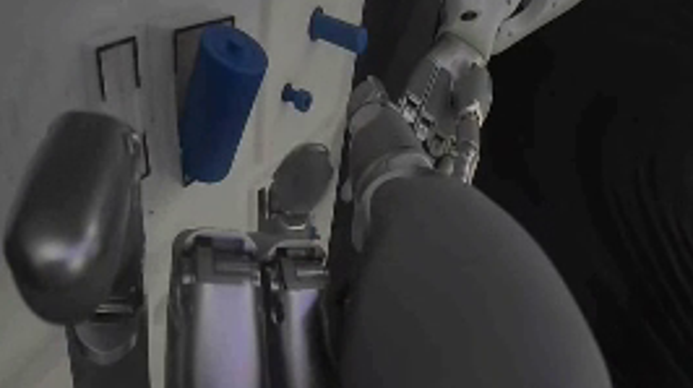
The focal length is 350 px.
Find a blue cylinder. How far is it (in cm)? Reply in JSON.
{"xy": [227, 76], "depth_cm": 14.9}
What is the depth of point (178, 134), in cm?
17.4
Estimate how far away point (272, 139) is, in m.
0.27
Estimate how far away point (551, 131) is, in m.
0.86
